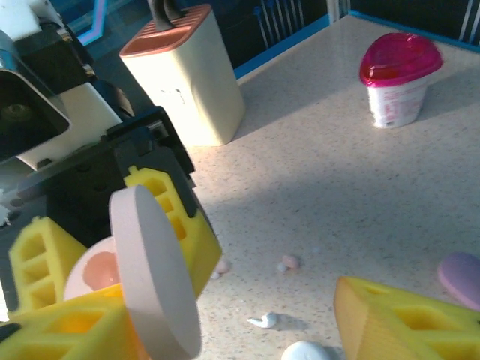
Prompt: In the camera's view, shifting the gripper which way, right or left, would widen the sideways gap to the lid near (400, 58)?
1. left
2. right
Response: 1

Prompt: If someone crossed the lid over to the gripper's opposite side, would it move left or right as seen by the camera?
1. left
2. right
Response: 1

